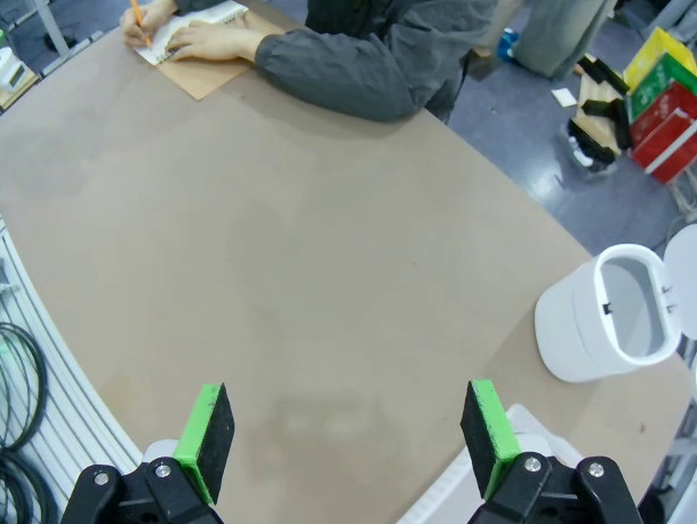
What is the depth value of the surface at (x=251, y=344) in cm? Answer in JSON. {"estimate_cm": 44.9}
Along the viewing direction, how far away is the surface at (x=341, y=87) in cm? Answer in JSON. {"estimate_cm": 52.0}
Determine whether the surface at (x=597, y=179) or the surface at (x=16, y=414) is closer to the camera. Answer in JSON. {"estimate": "surface at (x=16, y=414)"}
Check whether the distance from the camera to the surface at (x=474, y=144) is below 300 cm. Answer in JSON. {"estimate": true}
how far away is the surface at (x=592, y=160) from the camera in this shot
Give it in cm. Answer in JSON. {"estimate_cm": 159.3}
Let me know the depth of the surface at (x=461, y=184). Give it in cm. Answer in JSON. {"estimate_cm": 54.9}
